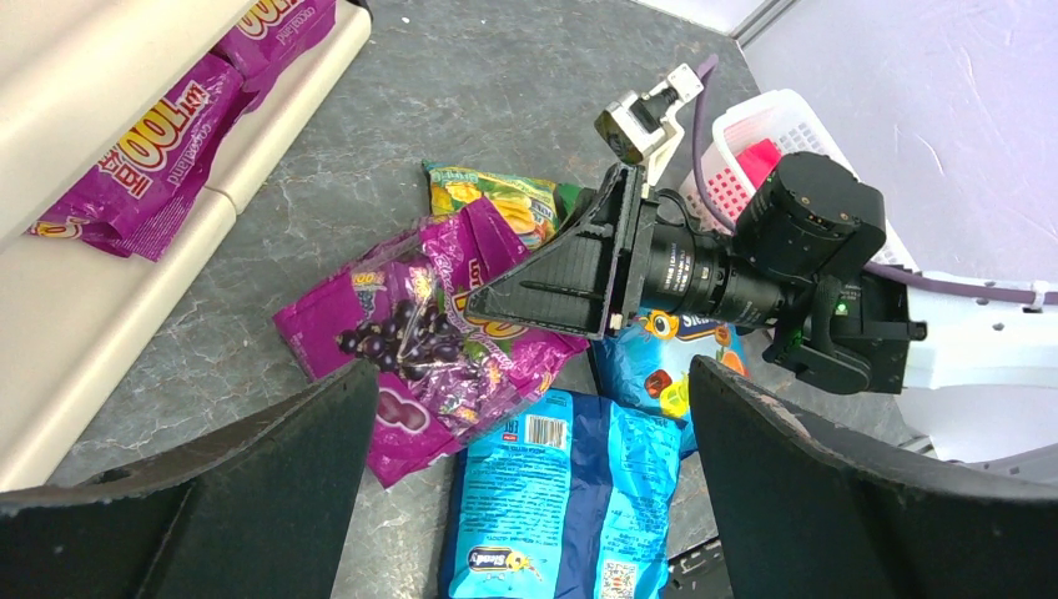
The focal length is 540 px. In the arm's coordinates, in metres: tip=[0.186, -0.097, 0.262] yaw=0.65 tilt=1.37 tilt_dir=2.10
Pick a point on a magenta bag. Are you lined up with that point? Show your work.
Magenta bag: pixel (468, 368)
Going straight down, the gripper lands at: (335, 480)
Offset right in the image: about 0.050 m
Offset up in the image: about 0.055 m
Image right, in the arm's axes = (cos(yaw), sin(yaw)) = (cos(0.65), sin(0.65)) = (0.796, 0.605)
Image up, in the arm's axes = (-sin(yaw), cos(yaw)) = (-0.605, 0.796)
Move = offset right * image right + offset up * image up = 0.050 * (0.796, 0.605) + 0.055 * (-0.605, 0.796) = (0.007, 0.074) m
New position = tip + move = (0.186, -0.097) + (0.007, 0.074) = (0.193, -0.023) m
Length of the move = sqrt(0.007^2 + 0.074^2) = 0.074 m
Lined up (within 0.02 m)? 0.074 >= 0.02, so no
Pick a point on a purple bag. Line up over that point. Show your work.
Purple bag: pixel (122, 209)
Going straight down, the gripper lands at: (335, 480)
Offset right in the image: about -0.142 m
Offset up in the image: about 0.119 m
Image right, in the arm's axes = (cos(yaw), sin(yaw)) = (cos(0.65), sin(0.65)) = (0.796, 0.605)
Image up, in the arm's axes = (-sin(yaw), cos(yaw)) = (-0.605, 0.796)
Move = offset right * image right + offset up * image up = -0.142 * (0.796, 0.605) + 0.119 * (-0.605, 0.796) = (-0.185, 0.009) m
New position = tip + move = (0.186, -0.097) + (-0.185, 0.009) = (0.001, -0.088) m
Length of the move = sqrt((-0.185)^2 + 0.009^2) = 0.185 m
Lined up before moving (within 0.02 m)? 0.185 >= 0.02, so no
